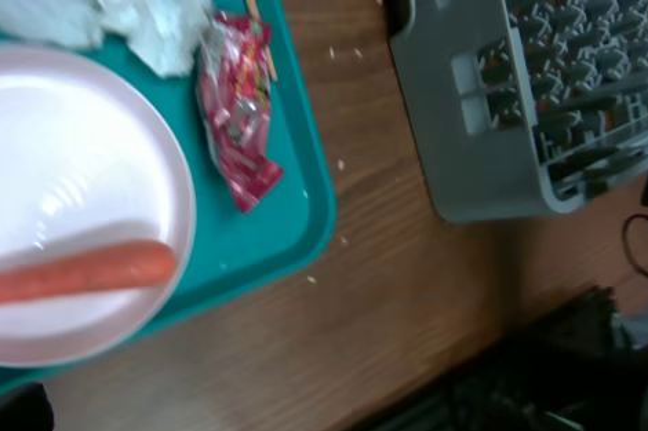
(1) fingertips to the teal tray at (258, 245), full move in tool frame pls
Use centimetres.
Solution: left 0.5, then down 7.3, then forward 23.1
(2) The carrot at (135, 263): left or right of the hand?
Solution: left
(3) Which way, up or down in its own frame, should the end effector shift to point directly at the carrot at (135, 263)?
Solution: down
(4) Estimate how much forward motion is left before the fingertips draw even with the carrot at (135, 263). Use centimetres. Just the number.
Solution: 17.1
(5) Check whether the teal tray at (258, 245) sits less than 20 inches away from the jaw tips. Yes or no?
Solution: yes
